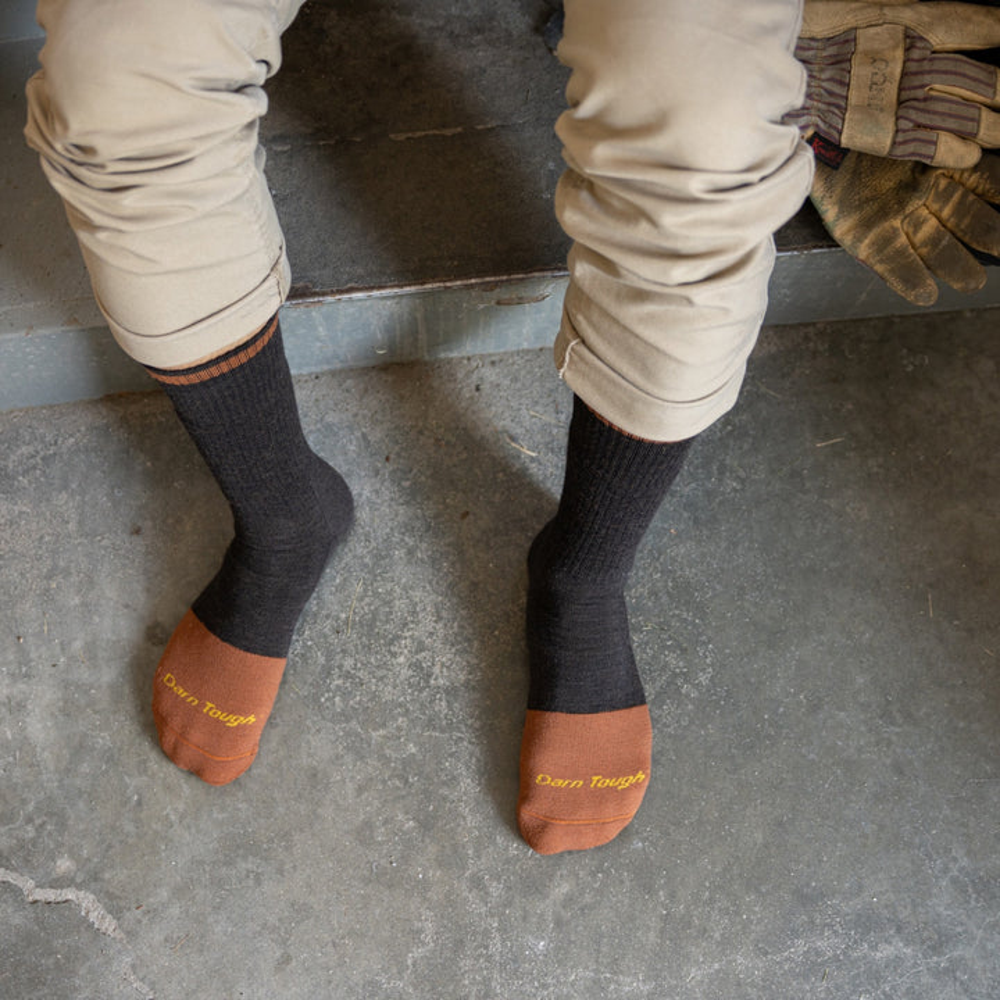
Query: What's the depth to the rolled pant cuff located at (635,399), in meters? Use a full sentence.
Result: Relative to the camera, the rolled pant cuff located at (635,399) sits at a depth of 0.960 m.
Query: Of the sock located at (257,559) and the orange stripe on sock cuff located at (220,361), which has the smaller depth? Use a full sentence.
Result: Depth-wise, of the sock located at (257,559) and the orange stripe on sock cuff located at (220,361), the nearer is the orange stripe on sock cuff.
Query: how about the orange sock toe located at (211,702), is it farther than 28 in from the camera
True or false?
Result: true
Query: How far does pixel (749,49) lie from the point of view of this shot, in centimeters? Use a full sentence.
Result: Pixel (749,49) is at a depth of 87.4 cm.
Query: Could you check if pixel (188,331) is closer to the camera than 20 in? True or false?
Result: false
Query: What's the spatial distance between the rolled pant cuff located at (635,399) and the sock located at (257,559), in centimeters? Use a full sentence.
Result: In the real scene, the rolled pant cuff located at (635,399) and the sock located at (257,559) are separated by 37.1 cm, point to point.
